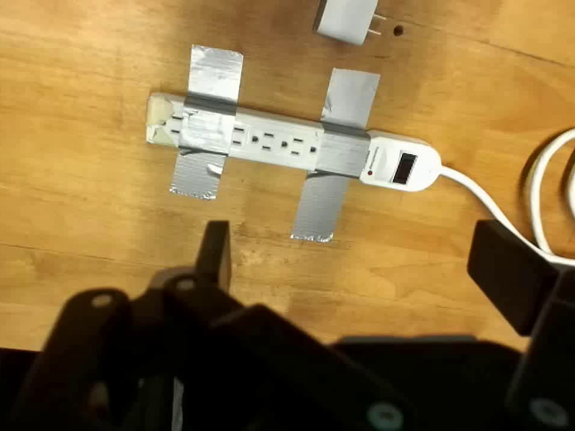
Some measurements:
Q1. Where along the depth axis is the point at [253, 139], counting from the camera, in cm? Leave out the unit.
A1. 41.9

Q2. quick check: the point at [373, 343] or the point at [425, 104] closer to cam?
A2. point at [373, 343]

Q3. Need to know the nearer one: the point at [47, 233] or the point at [483, 356].
A3. point at [483, 356]

Q4. I'd like the distance from the camera to the point at [445, 405]. (in cm) Leave out the unit.
A4. 7.8

Q5. What distance is there between the point at [253, 139] and the point at [373, 343], in cm? Leave out the unit.
A5. 34.2

